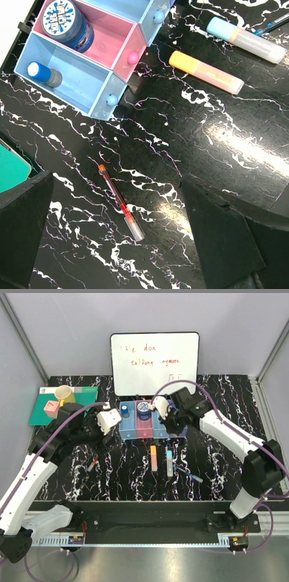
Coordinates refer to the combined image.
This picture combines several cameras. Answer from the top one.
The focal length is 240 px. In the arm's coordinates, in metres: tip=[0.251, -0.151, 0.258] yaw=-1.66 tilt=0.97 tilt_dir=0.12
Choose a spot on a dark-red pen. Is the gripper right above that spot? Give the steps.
Dark-red pen: pixel (119, 202)
Spot straight below the gripper: (161, 169)
Error right in the picture ≈ -0.069 m
Error up in the picture ≈ -0.056 m
Picture right, in the arm's axes = (cos(yaw), sin(yaw)) = (cos(-1.66), sin(-1.66)) = (-0.089, -0.996)
Picture up, in the arm's axes = (-sin(yaw), cos(yaw)) = (0.996, -0.089)
Move = error right × picture right + error up × picture up = -0.069 × (-0.089, -0.996) + (-0.056) × (0.996, -0.089) = (-0.050, 0.074) m
Target = tip + move = (0.251, -0.151) + (-0.050, 0.074) = (0.201, -0.077) m
Distance to move = √((-0.050)² + 0.074²) = 0.089 m
Lined up (within 0.02 m)? 0.089 ≥ 0.02, so no
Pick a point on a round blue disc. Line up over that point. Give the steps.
Round blue disc: pixel (67, 23)
Spot straight below the gripper: (161, 169)
Error right in the picture ≈ -0.138 m
Error up in the picture ≈ 0.225 m
Picture right, in the arm's axes = (cos(yaw), sin(yaw)) = (cos(-1.66), sin(-1.66)) = (-0.089, -0.996)
Picture up, in the arm's axes = (-sin(yaw), cos(yaw)) = (0.996, -0.089)
Move = error right × picture right + error up × picture up = -0.138 × (-0.089, -0.996) + 0.225 × (0.996, -0.089) = (0.236, 0.117) m
Target = tip + move = (0.251, -0.151) + (0.236, 0.117) = (0.487, -0.034) m
Distance to move = √(0.236² + 0.117²) = 0.263 m
Lined up before the move (within 0.02 m)? 0.263 ≥ 0.02, so no
